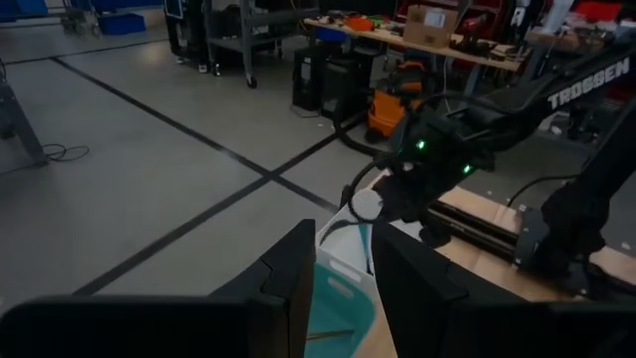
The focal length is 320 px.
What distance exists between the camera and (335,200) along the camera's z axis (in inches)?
80.93

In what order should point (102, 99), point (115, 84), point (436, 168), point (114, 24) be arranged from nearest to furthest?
point (436, 168), point (102, 99), point (115, 84), point (114, 24)

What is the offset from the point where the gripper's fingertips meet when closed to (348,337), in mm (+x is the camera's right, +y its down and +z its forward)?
(32, 214, 372)

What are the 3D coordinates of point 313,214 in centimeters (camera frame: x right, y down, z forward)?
(-3.9, 19.2, 192.9)

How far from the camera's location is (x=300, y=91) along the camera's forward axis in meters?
3.241

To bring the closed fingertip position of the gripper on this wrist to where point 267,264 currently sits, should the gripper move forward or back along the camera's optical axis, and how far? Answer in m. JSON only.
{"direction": "back", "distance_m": 0.037}

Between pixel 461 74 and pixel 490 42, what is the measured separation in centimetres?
52.4

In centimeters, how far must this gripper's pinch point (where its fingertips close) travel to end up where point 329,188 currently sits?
204.8

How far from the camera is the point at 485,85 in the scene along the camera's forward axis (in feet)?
9.310

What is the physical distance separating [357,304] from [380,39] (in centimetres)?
270.4

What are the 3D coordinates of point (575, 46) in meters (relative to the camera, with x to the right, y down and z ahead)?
(1.573, -0.835, 1.955)

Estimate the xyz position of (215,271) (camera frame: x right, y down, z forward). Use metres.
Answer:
(-0.501, 0.429, 1.534)

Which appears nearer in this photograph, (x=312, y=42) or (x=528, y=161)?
(x=528, y=161)

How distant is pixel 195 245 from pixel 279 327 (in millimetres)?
1759

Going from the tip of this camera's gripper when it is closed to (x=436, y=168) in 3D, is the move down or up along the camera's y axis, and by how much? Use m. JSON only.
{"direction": "up", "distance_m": 0.038}

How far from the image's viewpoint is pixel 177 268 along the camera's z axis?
1.529 meters

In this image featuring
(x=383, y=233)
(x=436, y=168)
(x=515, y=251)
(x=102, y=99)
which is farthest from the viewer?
(x=102, y=99)

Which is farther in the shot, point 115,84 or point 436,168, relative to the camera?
point 115,84

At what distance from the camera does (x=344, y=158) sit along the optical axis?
8.179 ft

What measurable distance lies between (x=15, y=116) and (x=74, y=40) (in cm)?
344.4

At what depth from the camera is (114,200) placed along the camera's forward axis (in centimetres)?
189.7

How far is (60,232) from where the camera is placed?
5.436 ft

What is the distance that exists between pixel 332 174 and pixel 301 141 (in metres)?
0.522

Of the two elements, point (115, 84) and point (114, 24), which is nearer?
point (115, 84)

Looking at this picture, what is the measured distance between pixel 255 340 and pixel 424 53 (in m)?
3.139

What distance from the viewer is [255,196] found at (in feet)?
6.661

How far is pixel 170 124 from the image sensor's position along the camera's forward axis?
272.5cm
